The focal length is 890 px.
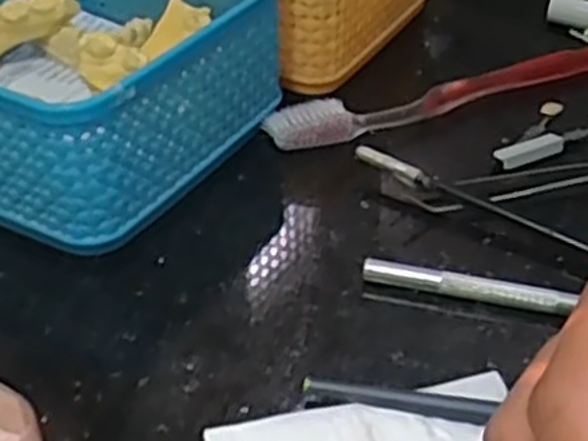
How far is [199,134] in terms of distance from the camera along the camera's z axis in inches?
13.69

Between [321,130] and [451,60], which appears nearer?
[321,130]

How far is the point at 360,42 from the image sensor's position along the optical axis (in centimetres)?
41.8

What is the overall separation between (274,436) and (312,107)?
16.5 cm

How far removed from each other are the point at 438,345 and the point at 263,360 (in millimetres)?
58

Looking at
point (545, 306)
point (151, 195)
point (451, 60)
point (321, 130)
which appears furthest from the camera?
point (451, 60)

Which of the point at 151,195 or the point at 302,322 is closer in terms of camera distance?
the point at 302,322

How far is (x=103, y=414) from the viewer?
27.5 cm

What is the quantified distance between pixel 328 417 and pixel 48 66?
22.4 centimetres

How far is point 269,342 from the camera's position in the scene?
11.73 inches

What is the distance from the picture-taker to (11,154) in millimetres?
314

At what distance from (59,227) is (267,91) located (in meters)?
0.110

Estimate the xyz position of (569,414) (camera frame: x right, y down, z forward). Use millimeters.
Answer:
(49, 35, 155)

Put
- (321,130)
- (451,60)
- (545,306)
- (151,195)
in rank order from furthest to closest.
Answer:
(451,60) → (321,130) → (151,195) → (545,306)

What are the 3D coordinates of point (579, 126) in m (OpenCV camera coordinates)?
(0.128, -0.042, 0.388)

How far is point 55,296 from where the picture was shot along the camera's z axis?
1.039 ft

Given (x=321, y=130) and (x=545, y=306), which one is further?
(x=321, y=130)

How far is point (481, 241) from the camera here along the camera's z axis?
0.338m

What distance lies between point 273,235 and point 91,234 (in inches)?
2.53

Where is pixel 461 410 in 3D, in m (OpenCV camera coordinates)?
(0.051, 0.057, 0.267)

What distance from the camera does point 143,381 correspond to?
0.932 ft

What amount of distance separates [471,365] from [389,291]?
0.144 ft

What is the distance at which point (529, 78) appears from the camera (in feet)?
1.372
